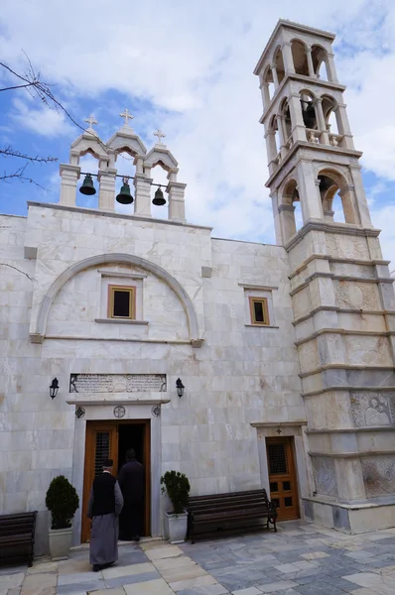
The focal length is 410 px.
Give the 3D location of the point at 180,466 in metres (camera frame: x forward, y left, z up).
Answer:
(9.38, 0.40, -3.86)

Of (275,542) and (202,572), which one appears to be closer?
(202,572)

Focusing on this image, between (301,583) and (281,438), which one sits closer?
(301,583)

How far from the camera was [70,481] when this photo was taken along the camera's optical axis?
8.56 metres

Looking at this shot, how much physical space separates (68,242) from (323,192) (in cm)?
862

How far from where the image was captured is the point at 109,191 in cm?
1098

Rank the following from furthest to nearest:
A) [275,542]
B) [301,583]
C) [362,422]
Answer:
[362,422], [275,542], [301,583]

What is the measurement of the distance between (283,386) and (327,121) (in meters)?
9.32

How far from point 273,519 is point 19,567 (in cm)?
516

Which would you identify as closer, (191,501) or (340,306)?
(191,501)

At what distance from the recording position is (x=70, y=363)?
9266 millimetres

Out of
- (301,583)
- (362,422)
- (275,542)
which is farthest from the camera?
(362,422)

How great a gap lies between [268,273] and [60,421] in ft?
22.2

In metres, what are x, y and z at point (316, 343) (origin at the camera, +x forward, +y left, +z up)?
(10.47, -3.02, -1.18)

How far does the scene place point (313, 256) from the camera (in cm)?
1080

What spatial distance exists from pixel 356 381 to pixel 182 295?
4.82 meters

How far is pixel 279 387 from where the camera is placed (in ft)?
35.4

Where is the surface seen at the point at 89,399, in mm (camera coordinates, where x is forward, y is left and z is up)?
(9102, 2385, -2253)

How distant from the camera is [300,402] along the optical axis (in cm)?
1083

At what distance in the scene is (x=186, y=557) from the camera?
7516mm

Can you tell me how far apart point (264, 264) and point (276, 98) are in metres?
6.18

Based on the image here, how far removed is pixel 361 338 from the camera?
1054 cm

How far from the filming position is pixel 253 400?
1045 centimetres
